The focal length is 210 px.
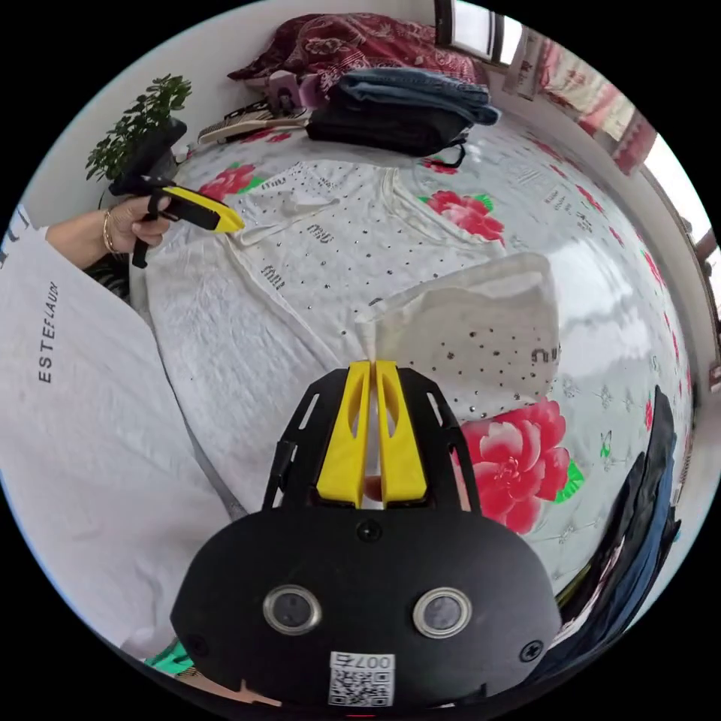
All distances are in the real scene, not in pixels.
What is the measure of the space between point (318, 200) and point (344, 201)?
0.150 ft

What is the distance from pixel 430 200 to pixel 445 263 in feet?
0.481

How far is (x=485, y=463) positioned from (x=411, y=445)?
19.6 centimetres

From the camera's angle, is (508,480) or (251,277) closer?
(508,480)

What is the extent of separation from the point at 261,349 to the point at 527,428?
0.339m

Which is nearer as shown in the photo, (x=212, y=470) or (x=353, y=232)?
(x=212, y=470)

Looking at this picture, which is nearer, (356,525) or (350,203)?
(356,525)

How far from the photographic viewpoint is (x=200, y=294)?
25.9 centimetres

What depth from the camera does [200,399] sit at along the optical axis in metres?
0.226

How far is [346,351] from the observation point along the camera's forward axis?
23.2 cm

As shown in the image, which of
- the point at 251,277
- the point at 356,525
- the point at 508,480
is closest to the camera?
the point at 356,525

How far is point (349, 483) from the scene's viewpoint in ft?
0.200

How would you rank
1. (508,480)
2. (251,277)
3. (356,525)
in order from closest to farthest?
1. (356,525)
2. (508,480)
3. (251,277)

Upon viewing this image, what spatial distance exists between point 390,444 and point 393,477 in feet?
0.041

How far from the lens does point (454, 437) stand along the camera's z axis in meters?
0.073

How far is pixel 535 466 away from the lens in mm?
192

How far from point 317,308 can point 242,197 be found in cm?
33.6

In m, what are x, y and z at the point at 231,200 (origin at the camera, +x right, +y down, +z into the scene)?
(-0.261, -0.343, 0.307)

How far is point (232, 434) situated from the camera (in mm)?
218

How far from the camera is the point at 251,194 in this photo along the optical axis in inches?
11.85

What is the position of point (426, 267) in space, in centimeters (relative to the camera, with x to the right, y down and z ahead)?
(8.9, -13.0, 25.1)

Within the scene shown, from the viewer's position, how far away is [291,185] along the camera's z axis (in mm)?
296

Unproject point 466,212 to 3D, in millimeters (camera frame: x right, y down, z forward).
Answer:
(183, -262, 275)
